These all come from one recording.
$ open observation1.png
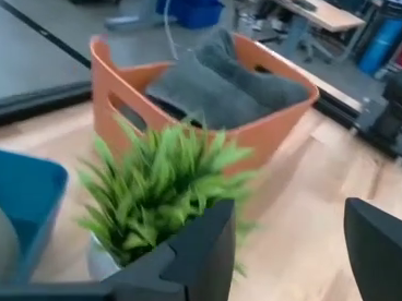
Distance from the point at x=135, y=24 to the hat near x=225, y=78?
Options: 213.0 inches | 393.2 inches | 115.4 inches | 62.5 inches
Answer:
115.4 inches
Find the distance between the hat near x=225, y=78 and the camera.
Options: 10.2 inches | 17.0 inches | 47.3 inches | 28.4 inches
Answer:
17.0 inches
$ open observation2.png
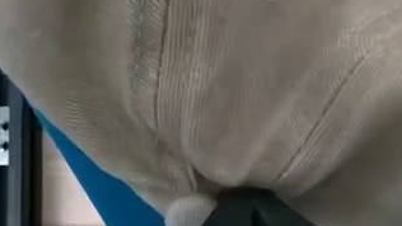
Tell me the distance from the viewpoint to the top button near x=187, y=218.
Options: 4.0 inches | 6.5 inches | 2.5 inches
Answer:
4.0 inches
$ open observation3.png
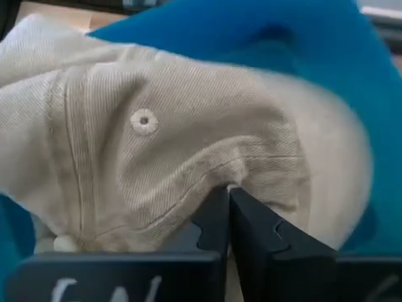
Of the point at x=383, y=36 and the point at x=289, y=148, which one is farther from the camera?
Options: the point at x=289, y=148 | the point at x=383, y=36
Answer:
the point at x=383, y=36
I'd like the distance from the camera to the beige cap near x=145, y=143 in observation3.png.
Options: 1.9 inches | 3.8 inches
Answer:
3.8 inches
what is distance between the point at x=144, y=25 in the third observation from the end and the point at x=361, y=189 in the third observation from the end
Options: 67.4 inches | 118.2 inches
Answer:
118.2 inches
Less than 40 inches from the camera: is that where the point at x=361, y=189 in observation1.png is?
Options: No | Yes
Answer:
Yes
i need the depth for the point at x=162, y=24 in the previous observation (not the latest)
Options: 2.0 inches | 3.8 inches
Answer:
3.8 inches
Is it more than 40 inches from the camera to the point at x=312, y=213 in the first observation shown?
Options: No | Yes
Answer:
No
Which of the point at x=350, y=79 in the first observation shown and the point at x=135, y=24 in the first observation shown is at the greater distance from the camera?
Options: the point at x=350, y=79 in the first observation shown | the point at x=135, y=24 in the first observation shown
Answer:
the point at x=350, y=79 in the first observation shown
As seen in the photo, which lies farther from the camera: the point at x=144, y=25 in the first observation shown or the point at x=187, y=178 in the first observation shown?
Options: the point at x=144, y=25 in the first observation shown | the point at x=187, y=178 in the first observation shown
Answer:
the point at x=144, y=25 in the first observation shown
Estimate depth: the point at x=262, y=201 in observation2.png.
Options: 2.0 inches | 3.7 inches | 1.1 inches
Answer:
3.7 inches
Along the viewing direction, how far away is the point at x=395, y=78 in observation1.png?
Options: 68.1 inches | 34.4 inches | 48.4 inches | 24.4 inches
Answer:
24.4 inches
